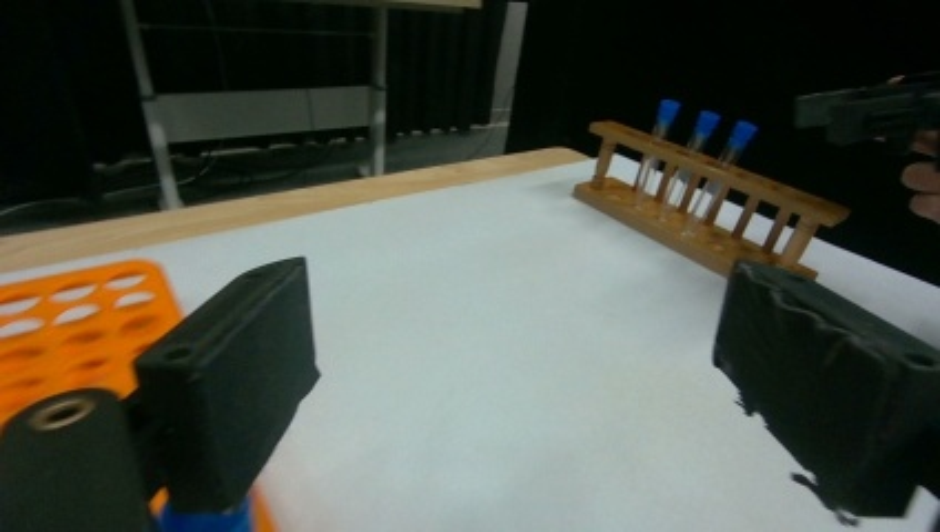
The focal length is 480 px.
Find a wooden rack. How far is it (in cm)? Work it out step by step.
Position in the image: (712, 247)
Edge pixels: (687, 256), (721, 165)
Size in pixels = sqrt((721 - 687)^2 + (256 - 165)^2) = 97 px
Real size ≈ 8.9 cm
Distance from the camera = focal length * real size / size in pixels = 480 * 8.9 / 97 = 44.0 cm
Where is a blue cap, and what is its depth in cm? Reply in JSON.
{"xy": [741, 134], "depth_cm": 40.8}
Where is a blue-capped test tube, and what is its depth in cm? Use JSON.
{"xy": [670, 105], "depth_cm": 44.9}
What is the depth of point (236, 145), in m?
2.051
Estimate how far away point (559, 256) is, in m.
0.433
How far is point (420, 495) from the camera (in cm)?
22.5
